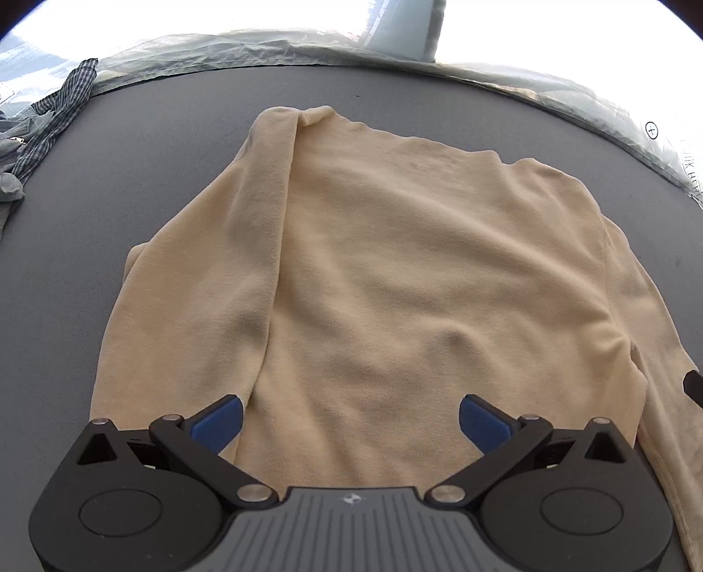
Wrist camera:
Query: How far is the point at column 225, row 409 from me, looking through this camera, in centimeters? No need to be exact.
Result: ~12 centimeters
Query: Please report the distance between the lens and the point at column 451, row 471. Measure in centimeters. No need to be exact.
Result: ~15 centimeters
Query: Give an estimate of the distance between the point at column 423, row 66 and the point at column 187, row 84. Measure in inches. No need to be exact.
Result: ~12 inches
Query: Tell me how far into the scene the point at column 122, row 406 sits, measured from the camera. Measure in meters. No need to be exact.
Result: ~0.15 meters
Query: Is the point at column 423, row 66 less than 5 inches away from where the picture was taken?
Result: No
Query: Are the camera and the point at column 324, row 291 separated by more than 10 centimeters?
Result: Yes
